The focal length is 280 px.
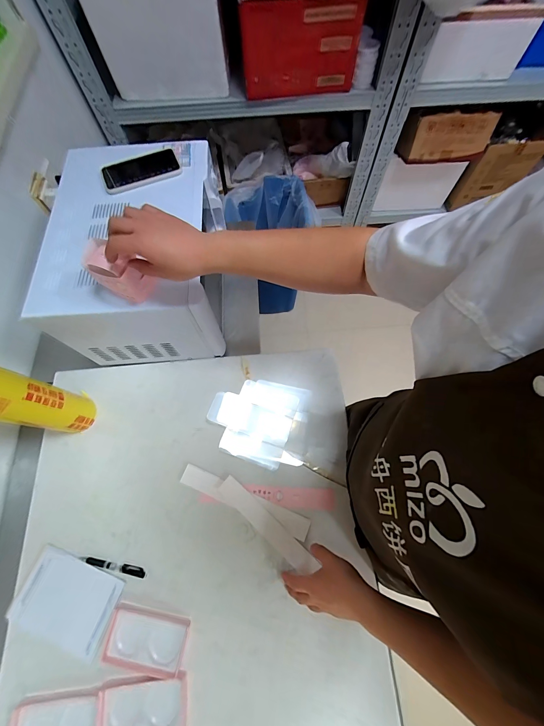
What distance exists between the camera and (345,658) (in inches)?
20.50

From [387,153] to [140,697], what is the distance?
194.9 cm

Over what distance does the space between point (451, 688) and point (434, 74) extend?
1.67m

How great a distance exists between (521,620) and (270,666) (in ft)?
1.71

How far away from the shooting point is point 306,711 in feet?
1.65

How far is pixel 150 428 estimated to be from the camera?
66.8 cm

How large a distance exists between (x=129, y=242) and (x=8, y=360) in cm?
53.2

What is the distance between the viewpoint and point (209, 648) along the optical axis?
526 millimetres

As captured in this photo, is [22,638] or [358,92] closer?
[22,638]

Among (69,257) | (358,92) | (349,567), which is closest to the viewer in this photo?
(349,567)

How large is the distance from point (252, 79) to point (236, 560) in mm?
1510

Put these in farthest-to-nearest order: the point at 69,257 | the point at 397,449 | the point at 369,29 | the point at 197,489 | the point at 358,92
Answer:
the point at 358,92
the point at 369,29
the point at 197,489
the point at 69,257
the point at 397,449

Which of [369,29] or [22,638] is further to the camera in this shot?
[369,29]

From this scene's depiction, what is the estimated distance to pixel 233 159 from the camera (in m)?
1.56

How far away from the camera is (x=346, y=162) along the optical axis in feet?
4.55

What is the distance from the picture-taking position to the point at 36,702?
504 mm

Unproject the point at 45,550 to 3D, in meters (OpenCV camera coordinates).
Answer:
(-0.466, 0.385, 0.585)

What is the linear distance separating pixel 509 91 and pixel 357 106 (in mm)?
661

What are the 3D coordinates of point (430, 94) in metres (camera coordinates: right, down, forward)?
(0.628, -1.064, 1.128)

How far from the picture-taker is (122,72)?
1.06 m

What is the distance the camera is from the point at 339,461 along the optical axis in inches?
25.02

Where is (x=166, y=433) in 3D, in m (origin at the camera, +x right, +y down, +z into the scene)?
(-0.245, 0.163, 0.659)

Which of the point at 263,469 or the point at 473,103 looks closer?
the point at 263,469
